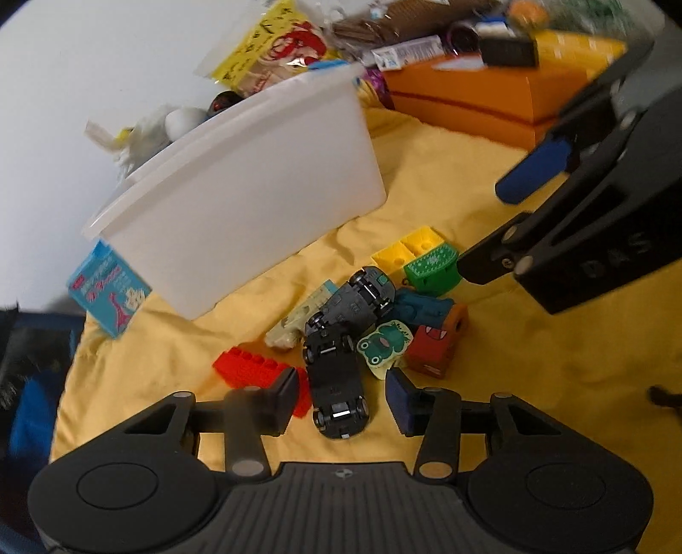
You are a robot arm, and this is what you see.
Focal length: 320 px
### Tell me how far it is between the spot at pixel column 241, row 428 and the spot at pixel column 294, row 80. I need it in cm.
39.4 centimetres

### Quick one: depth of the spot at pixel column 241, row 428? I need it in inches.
3.0 inches

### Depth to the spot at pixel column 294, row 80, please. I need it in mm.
320 millimetres

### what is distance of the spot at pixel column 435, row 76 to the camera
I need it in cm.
33.5 centimetres

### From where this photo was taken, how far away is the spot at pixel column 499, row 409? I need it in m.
0.084 metres

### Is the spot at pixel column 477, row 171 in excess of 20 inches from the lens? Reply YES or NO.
NO

